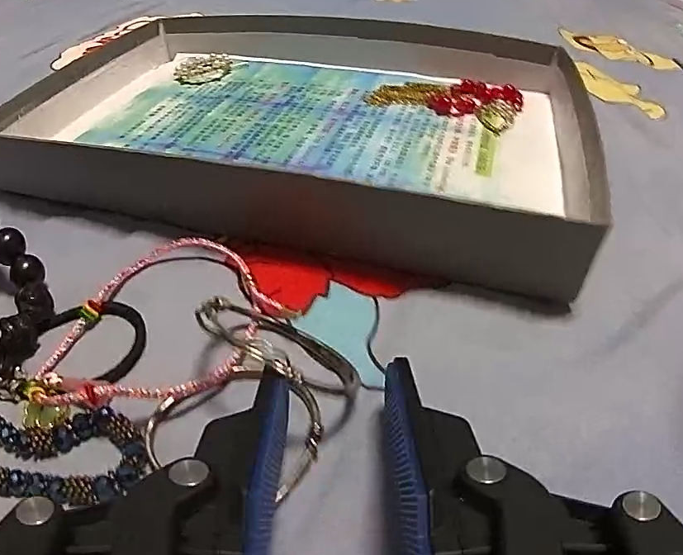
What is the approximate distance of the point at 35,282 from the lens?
0.162 m

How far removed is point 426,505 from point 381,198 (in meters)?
0.104

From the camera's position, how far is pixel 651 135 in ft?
0.880

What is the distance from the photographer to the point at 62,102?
0.884ft

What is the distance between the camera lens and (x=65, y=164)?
0.193 m

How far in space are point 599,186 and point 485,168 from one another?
72 mm

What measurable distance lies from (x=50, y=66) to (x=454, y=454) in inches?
16.52

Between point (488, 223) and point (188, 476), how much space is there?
4.59 inches

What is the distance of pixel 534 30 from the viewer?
1.396 feet

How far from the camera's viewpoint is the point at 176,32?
33.8 cm

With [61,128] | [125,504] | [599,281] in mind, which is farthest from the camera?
[61,128]

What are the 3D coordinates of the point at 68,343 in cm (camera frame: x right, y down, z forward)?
(-9.1, 2.3, 15.2)

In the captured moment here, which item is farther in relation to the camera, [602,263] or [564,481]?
[602,263]

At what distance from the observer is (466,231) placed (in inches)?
6.24

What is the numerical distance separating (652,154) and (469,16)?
276 millimetres

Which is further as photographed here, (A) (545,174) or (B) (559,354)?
(A) (545,174)

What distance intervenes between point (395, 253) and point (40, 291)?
0.419 feet

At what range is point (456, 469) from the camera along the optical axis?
0.082 metres

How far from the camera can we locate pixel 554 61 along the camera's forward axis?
27.7 cm

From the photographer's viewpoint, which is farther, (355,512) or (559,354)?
(559,354)

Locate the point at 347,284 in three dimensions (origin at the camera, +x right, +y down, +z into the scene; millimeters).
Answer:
(2, 2, 174)

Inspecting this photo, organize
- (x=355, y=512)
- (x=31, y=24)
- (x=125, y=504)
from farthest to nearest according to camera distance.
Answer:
(x=31, y=24) → (x=355, y=512) → (x=125, y=504)

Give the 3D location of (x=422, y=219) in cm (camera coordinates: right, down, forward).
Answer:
(2.6, -1.8, 16.0)
